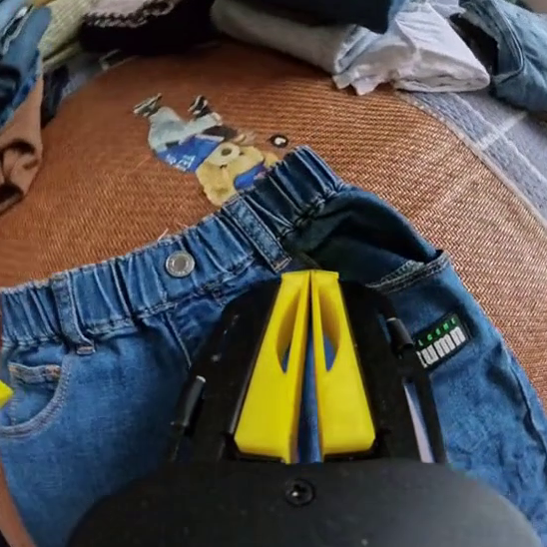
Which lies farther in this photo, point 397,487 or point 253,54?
point 253,54

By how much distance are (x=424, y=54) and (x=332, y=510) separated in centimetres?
37.0

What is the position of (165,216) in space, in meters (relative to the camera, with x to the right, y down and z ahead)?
(-0.081, -0.042, 0.201)

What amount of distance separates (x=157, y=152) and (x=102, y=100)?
0.140 m

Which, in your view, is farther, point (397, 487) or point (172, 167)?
point (172, 167)

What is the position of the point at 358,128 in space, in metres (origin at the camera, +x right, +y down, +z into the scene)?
(0.075, -0.135, 0.231)

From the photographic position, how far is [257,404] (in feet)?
0.228

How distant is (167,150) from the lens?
0.224 metres

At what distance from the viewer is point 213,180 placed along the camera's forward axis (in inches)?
8.33

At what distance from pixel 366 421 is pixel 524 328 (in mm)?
206

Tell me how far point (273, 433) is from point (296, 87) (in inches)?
11.77

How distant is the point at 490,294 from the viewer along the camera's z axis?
0.175m

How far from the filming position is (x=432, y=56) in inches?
8.73

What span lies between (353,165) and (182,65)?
0.243 m

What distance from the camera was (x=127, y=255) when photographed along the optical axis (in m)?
0.176

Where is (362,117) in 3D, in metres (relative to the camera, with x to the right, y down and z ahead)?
(0.081, -0.151, 0.236)

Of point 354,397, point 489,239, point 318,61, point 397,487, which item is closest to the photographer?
point 397,487

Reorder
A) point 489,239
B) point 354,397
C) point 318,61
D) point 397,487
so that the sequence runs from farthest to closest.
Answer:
point 318,61, point 489,239, point 354,397, point 397,487

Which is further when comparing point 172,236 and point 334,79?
point 334,79

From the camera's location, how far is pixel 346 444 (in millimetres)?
57

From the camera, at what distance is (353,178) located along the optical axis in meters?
0.210

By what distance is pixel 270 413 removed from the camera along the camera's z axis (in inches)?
2.63

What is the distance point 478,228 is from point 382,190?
0.091 metres
